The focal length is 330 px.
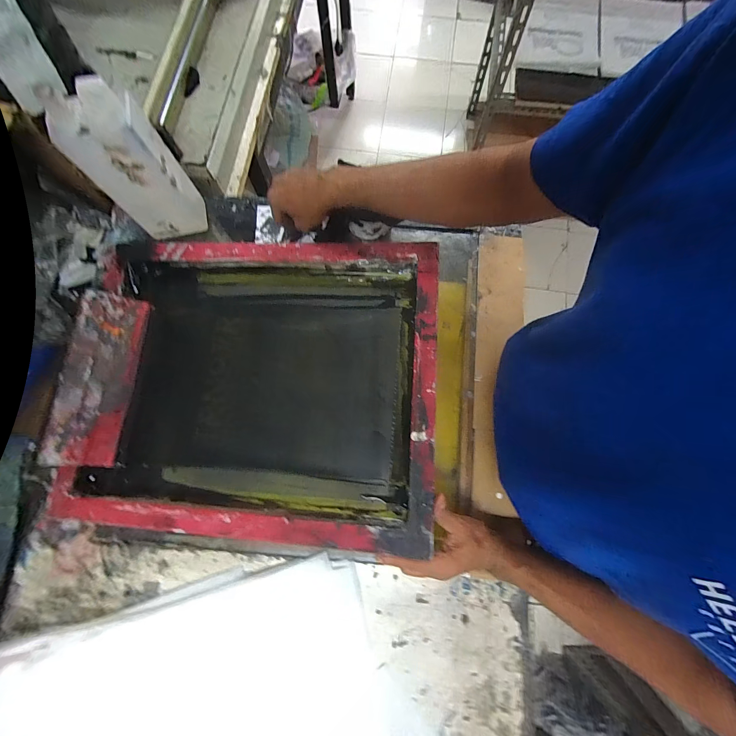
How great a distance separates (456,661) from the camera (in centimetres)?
43.0

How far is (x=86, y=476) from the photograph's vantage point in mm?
450

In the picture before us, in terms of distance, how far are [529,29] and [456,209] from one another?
3.810 ft

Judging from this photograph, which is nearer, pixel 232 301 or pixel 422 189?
pixel 422 189

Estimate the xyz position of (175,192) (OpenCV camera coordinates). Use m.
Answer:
(-0.281, -0.256, 0.475)

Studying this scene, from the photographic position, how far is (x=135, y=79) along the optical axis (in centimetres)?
63.1

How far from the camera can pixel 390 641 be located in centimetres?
43.4

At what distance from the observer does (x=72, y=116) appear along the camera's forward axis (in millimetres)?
369

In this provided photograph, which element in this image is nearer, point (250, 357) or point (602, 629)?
point (602, 629)

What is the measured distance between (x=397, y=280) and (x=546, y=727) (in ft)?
4.20

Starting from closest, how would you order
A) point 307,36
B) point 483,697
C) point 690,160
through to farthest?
point 690,160, point 483,697, point 307,36

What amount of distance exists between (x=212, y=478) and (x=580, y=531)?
0.43 meters

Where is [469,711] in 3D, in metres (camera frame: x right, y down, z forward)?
(0.130, 0.441, 0.418)

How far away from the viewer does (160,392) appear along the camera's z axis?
0.48 meters

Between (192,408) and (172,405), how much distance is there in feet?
0.10

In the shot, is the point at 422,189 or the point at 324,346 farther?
the point at 324,346

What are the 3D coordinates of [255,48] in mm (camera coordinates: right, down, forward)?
(-233, -662, 673)

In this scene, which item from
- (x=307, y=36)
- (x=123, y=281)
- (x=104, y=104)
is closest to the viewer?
(x=104, y=104)

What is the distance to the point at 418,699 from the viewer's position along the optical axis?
1.383ft

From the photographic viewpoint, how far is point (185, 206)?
506 mm

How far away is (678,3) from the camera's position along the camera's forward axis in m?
1.04

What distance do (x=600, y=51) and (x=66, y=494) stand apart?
5.680ft

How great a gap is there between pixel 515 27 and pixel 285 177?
2.927ft
